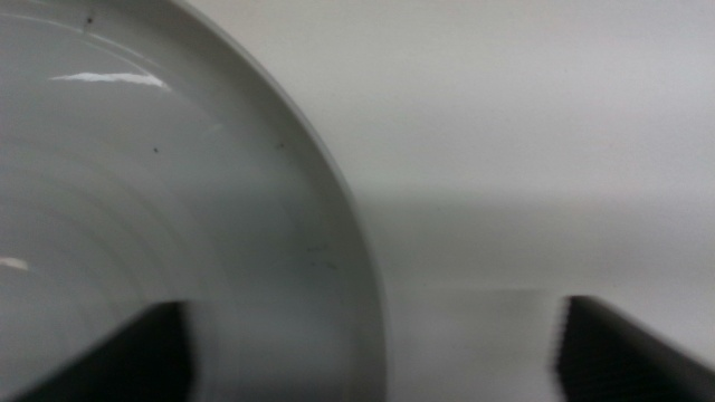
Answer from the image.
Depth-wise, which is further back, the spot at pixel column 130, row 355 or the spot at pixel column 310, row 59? spot at pixel column 310, row 59
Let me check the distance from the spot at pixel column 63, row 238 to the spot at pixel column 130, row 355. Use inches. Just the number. 1.9
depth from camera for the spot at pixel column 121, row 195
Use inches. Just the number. 4.9
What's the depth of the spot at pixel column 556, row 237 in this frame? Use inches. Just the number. 5.2
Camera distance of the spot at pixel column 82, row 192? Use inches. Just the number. 4.8
